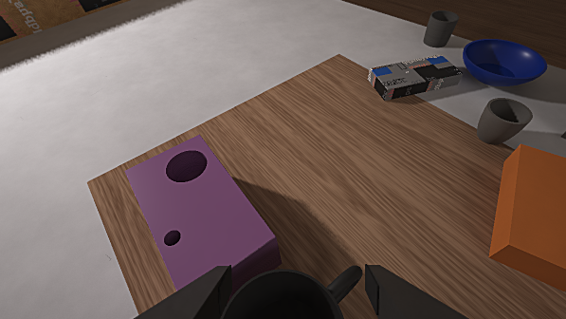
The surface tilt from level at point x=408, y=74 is 0°.
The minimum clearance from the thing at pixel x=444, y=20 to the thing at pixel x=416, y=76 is 5.8 centimetres.
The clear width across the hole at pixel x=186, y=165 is 3.8 centimetres.
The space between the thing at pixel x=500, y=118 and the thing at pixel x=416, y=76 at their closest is 8.3 centimetres.
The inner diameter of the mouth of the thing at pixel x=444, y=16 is 4.1 centimetres.
